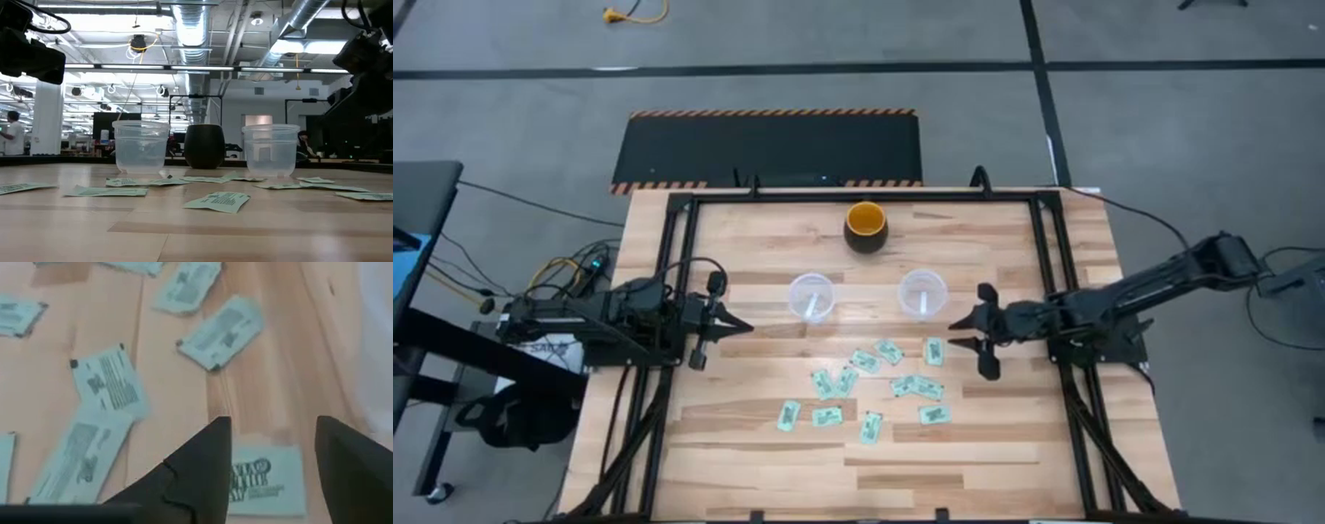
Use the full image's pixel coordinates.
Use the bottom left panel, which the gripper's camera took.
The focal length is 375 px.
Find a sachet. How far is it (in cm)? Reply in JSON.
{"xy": [261, 479], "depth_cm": 18.6}
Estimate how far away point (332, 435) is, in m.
0.091
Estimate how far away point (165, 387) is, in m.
0.224
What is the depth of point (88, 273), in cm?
29.7
